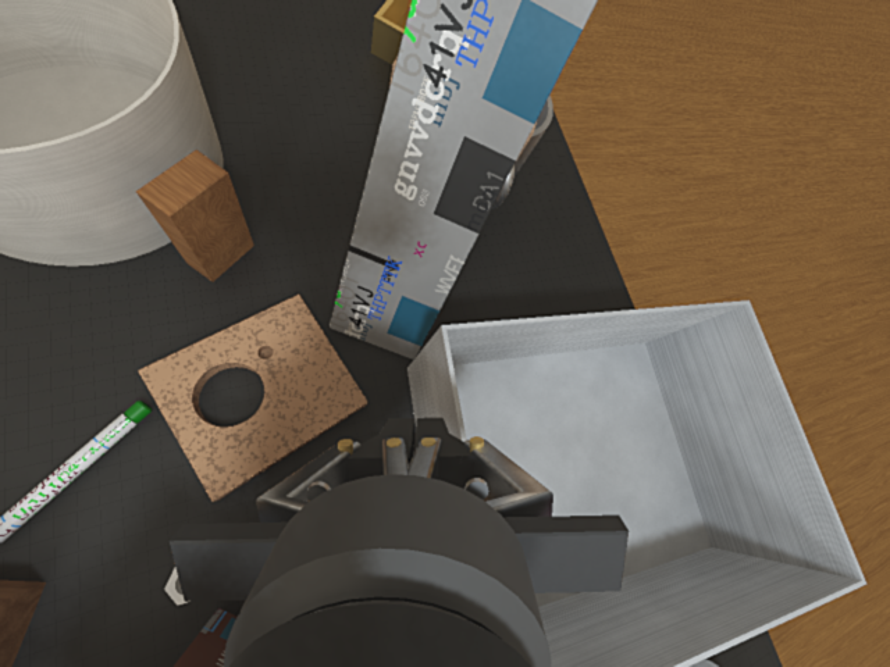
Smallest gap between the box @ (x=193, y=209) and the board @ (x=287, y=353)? Roughly 41 millimeters
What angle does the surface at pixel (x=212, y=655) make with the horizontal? Roughly 90 deg
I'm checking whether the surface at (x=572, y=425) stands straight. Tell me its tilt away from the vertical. Roughly 90 deg
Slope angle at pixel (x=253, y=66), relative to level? Roughly 0 deg
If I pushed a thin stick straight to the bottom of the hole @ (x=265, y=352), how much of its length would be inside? Roughly 8 millimeters
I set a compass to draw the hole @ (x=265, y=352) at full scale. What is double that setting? Roughly 9 millimeters
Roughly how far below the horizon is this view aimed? Roughly 66 deg
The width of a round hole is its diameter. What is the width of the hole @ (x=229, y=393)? Roughly 41 millimeters
